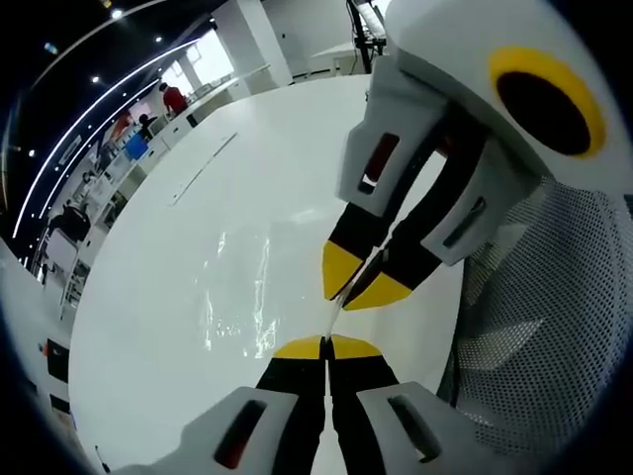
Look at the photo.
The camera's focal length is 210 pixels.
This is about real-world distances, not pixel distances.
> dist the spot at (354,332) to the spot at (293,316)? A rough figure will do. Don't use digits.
Six centimetres
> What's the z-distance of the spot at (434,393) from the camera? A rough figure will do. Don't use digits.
Twelve centimetres
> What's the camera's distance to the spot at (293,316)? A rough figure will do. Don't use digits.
Twenty centimetres
